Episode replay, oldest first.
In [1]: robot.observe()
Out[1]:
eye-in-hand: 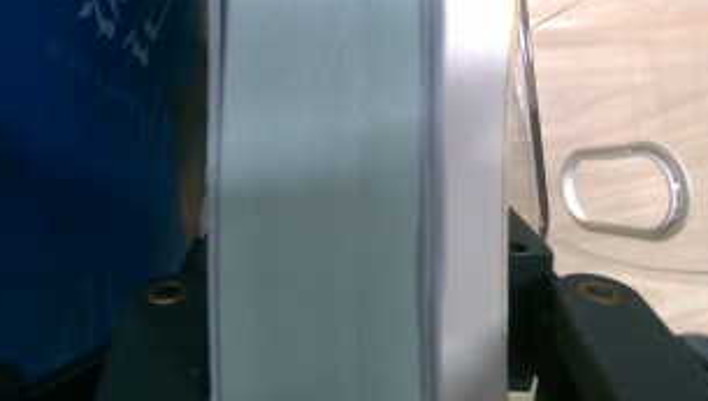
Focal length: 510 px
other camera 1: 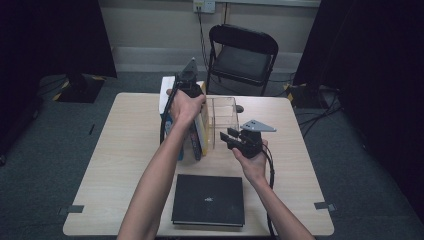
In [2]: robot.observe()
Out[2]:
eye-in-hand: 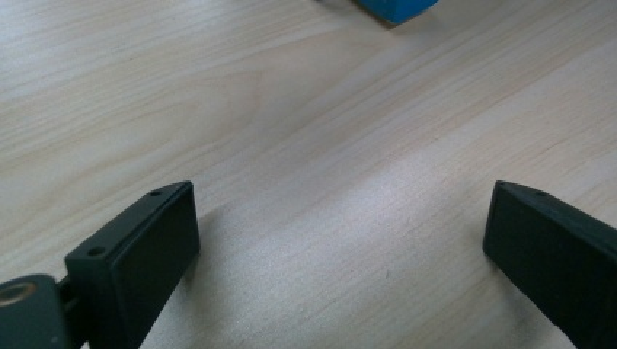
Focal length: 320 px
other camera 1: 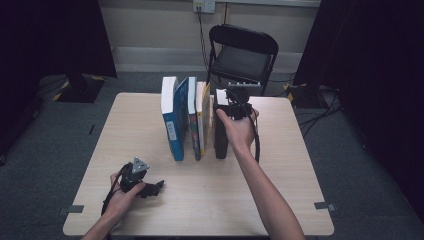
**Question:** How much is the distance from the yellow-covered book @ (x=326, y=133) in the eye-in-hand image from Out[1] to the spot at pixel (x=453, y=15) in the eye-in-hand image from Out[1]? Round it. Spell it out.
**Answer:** Two centimetres.

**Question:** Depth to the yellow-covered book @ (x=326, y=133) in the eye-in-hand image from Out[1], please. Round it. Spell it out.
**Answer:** Five centimetres.

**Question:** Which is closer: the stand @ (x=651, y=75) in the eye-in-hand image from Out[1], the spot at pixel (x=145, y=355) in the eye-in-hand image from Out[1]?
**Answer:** The spot at pixel (x=145, y=355) in the eye-in-hand image from Out[1].

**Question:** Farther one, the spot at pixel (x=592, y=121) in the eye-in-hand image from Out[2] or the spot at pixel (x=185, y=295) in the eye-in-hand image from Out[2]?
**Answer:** The spot at pixel (x=592, y=121) in the eye-in-hand image from Out[2].

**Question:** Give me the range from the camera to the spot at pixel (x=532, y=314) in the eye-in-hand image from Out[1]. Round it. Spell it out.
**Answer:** Eight centimetres.

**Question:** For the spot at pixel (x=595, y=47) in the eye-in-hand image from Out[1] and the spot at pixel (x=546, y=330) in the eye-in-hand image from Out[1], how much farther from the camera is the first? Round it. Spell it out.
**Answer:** Twenty-five centimetres.

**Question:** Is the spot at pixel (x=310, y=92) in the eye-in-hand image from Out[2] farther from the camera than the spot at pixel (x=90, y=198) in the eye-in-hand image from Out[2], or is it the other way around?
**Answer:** The spot at pixel (x=310, y=92) in the eye-in-hand image from Out[2].

